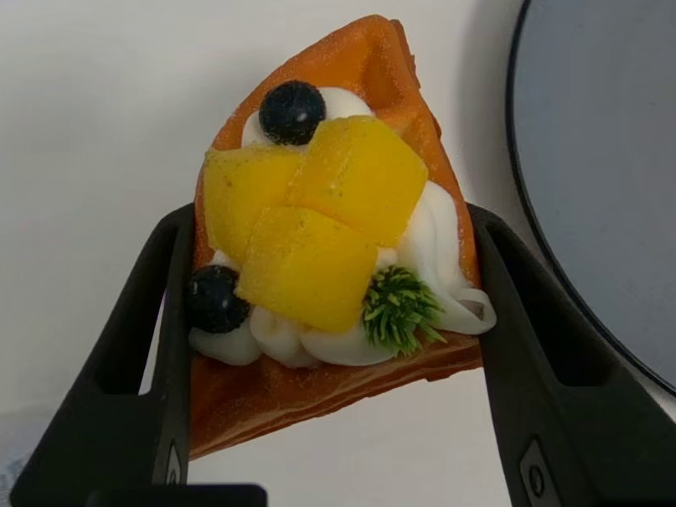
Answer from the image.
(1) Where in the image do you see the triangle bread, and how far from the camera (in inches)?
Solution: (x=327, y=266), 3.7 inches
